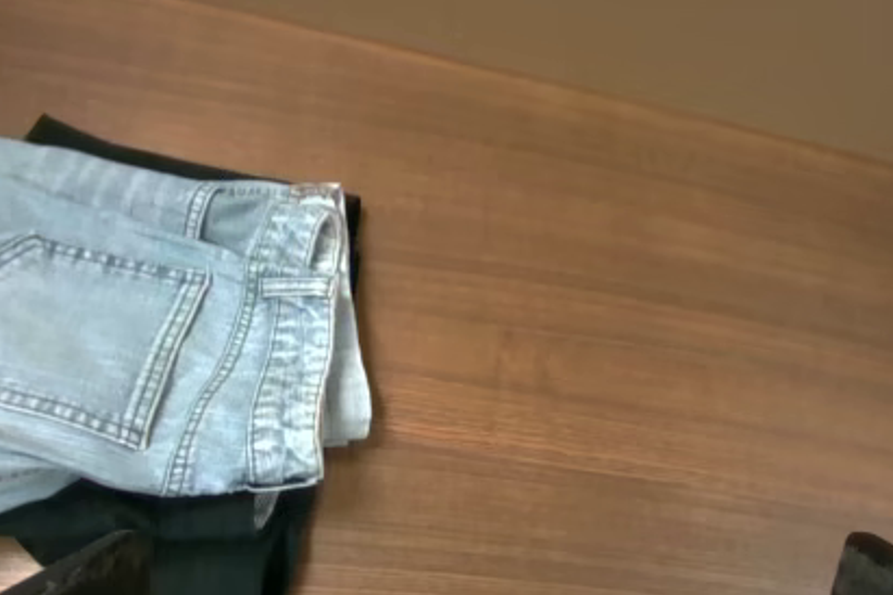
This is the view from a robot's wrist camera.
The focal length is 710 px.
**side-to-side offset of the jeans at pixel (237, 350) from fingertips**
Estimate: 166 mm left.

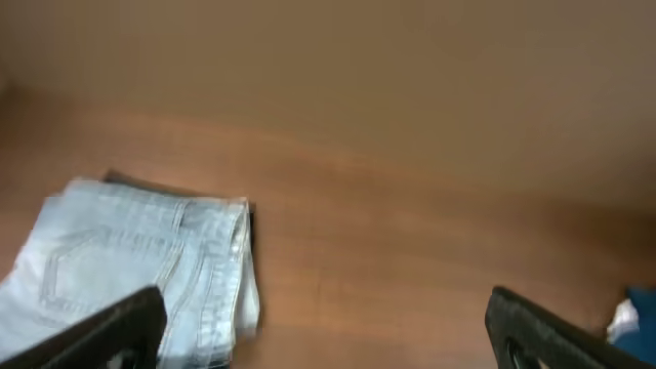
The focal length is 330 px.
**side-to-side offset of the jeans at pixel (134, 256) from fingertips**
Estimate: 252 mm left.

